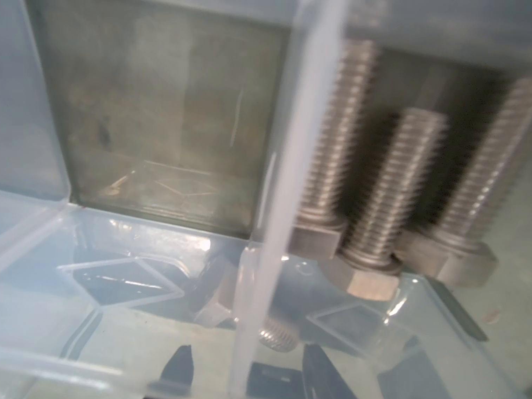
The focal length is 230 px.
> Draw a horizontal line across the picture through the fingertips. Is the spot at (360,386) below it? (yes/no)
yes
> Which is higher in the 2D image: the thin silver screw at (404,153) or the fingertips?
the thin silver screw at (404,153)
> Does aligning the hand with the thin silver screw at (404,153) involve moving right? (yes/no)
yes
